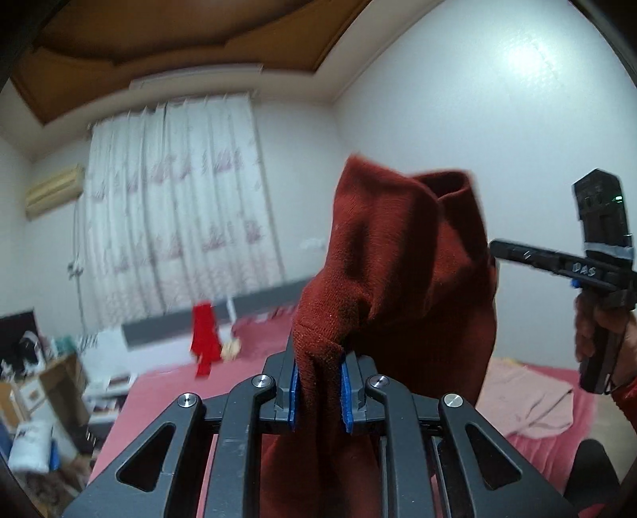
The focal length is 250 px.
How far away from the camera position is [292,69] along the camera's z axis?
62.82 inches

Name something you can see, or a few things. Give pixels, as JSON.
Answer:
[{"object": "pale pink cloth", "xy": [530, 403]}, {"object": "dark red sweater", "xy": [398, 255]}]

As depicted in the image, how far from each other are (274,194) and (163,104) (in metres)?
1.327

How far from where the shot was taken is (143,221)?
4.612 feet

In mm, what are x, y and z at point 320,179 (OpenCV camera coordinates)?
(29, -786, 2132)

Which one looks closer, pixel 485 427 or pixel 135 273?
pixel 485 427

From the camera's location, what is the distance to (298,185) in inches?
79.35

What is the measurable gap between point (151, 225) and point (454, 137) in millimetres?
2145

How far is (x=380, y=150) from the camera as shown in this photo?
1.888m

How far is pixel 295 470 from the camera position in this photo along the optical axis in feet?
0.257

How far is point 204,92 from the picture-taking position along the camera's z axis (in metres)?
1.539

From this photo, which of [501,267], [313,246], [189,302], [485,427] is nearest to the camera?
[485,427]

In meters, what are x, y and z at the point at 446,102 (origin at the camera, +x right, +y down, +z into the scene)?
(0.845, -1.068, 1.161)

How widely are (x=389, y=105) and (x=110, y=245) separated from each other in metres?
2.403

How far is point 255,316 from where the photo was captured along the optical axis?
1.778 m

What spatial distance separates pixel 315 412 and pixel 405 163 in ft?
6.363

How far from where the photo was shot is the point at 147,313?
1.404m

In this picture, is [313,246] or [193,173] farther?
[313,246]
